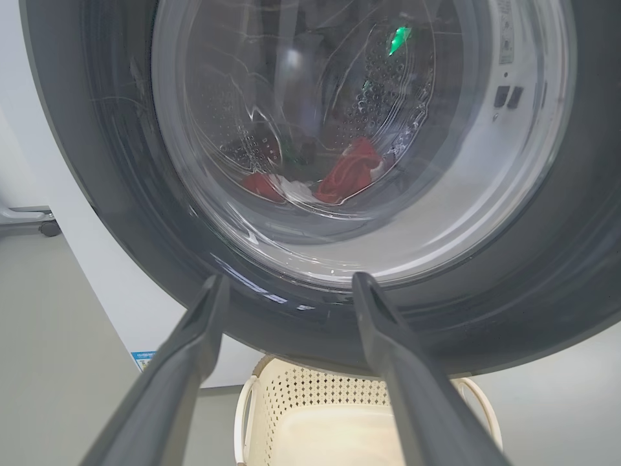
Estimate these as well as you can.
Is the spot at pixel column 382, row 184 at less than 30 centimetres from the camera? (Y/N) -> N.
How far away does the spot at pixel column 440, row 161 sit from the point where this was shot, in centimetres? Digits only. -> 34.7
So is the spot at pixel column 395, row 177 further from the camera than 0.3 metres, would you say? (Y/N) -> Y.
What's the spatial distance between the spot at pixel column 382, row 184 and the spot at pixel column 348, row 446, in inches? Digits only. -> 14.2
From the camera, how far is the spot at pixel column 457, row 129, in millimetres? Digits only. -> 329
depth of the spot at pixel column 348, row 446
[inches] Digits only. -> 17.7
